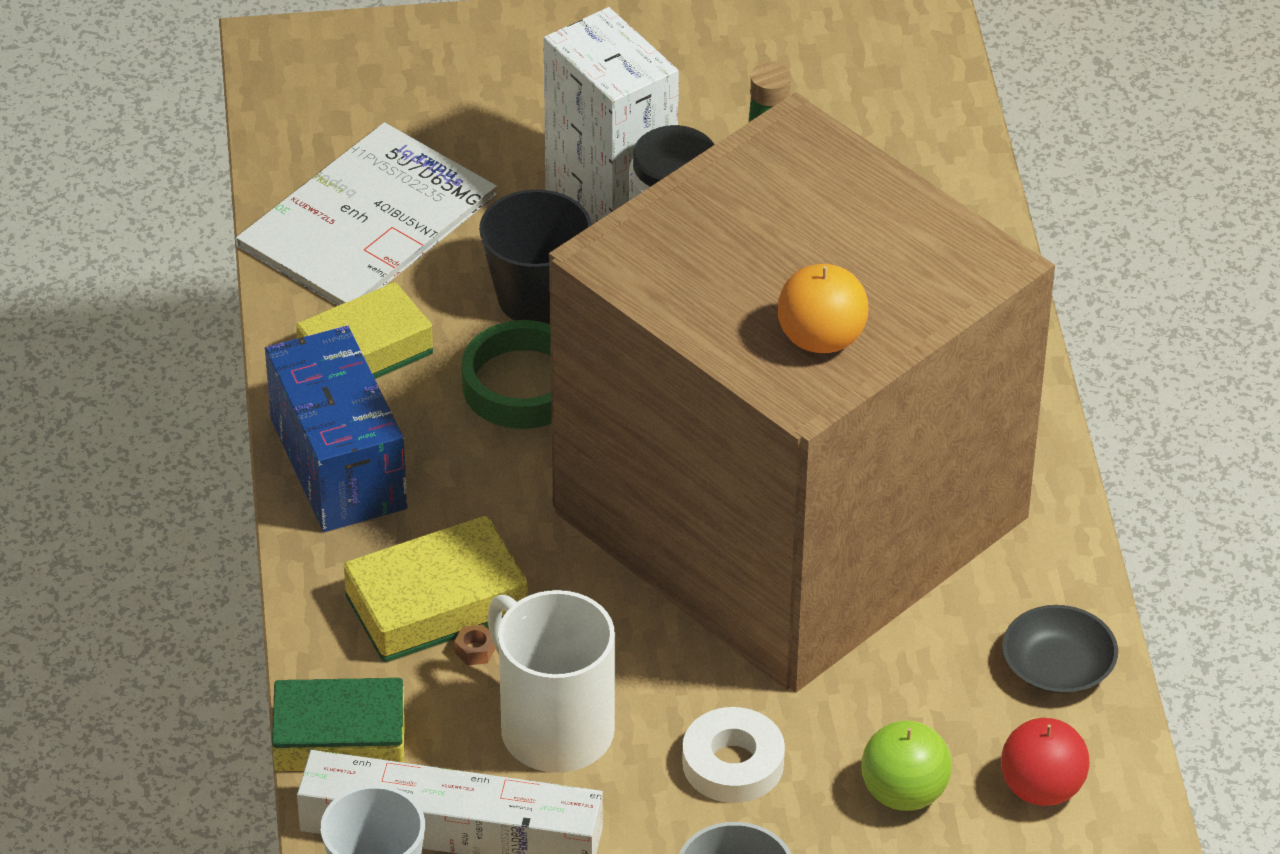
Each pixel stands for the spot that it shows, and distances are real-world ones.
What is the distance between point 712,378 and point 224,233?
1583mm

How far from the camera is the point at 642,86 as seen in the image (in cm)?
317.1

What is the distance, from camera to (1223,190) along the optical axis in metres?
4.369

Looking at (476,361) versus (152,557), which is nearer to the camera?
(476,361)

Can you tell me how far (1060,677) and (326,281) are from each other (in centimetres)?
67.7

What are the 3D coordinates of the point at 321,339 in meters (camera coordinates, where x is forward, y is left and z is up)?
(3.095, 0.238, 0.065)

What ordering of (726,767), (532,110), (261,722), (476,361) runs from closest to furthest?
(726,767), (476,361), (532,110), (261,722)

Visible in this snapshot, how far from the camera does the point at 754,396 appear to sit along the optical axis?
2.803m

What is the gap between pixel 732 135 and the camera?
9.796 feet

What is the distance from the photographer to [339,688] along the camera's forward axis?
9.569 ft

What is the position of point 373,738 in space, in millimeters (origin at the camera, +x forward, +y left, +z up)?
(2885, 186, -217)

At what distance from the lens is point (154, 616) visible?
394.3cm

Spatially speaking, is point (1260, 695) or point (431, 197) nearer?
point (431, 197)

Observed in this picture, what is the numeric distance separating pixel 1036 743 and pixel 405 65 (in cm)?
90.5

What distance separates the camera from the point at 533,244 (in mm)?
3241

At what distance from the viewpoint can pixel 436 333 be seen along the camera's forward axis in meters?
3.212

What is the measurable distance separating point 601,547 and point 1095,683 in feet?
1.251
